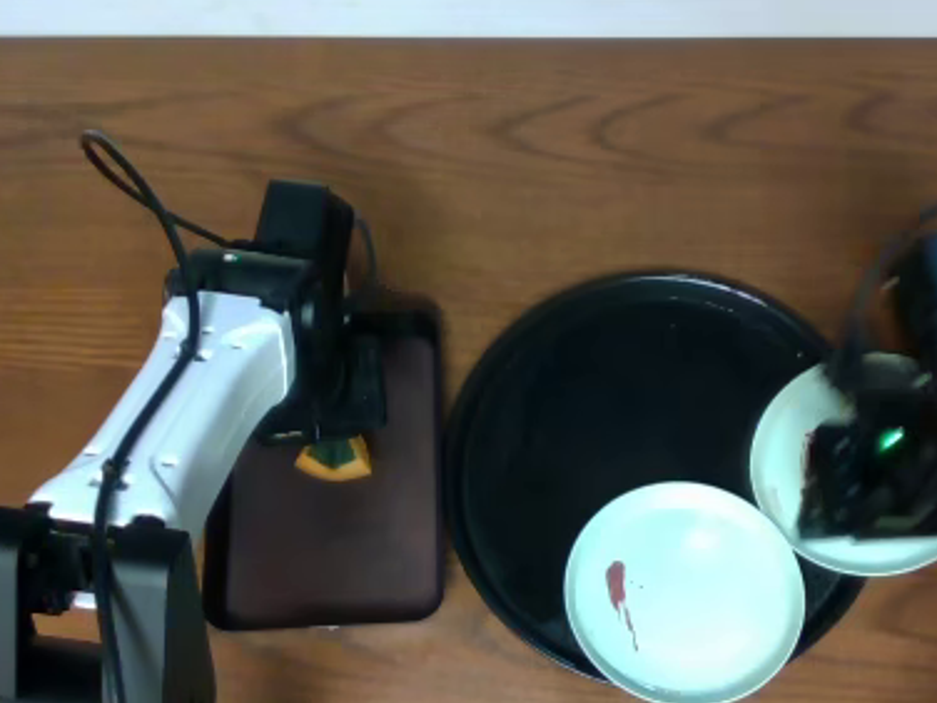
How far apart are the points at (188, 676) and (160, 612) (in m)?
0.050
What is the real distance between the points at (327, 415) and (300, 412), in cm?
2.5
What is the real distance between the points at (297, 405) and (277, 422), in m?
0.051
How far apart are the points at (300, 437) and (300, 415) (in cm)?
4.0
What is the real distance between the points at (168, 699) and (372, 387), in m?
0.365
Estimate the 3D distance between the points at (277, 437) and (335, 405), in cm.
5.7
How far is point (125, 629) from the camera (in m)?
0.454
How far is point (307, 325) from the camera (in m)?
0.634
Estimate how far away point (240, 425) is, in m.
0.578
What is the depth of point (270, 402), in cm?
61.2
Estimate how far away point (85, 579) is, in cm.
49.0
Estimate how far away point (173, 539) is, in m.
0.460
